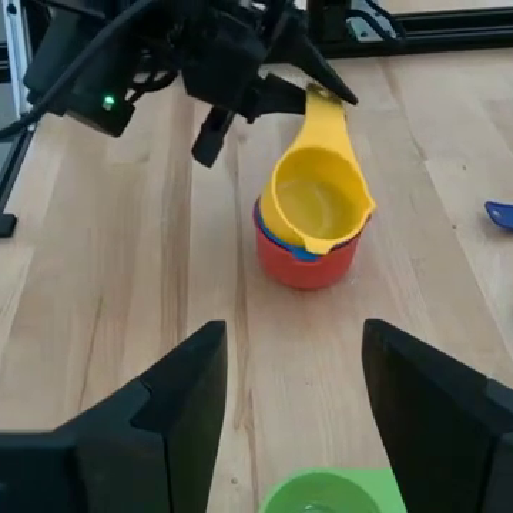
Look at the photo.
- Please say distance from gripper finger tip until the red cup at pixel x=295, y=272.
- approximately 9.4 inches
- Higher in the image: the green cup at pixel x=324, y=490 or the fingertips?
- the fingertips
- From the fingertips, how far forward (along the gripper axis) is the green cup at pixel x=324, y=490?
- approximately 3.8 inches
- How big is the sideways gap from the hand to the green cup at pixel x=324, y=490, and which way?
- 1.2 inches right
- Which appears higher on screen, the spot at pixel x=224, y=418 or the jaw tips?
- the jaw tips
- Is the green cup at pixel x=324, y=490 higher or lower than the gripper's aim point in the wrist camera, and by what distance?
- 6.0 inches down
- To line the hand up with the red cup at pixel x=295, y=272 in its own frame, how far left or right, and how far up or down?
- 1.0 inches right, then 3.0 inches down
